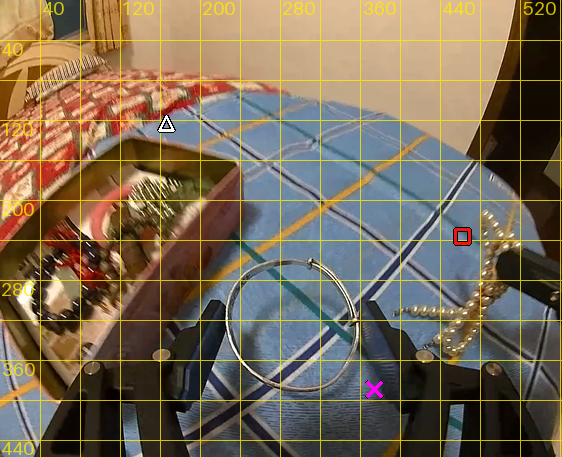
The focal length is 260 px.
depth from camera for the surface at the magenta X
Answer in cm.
Close to 11.9 cm.
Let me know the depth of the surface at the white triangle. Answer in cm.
30.8 cm, roughly.
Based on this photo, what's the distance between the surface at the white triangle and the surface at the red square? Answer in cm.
approx 38.0 cm
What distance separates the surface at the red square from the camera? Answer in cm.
I'd say 19.4 cm.
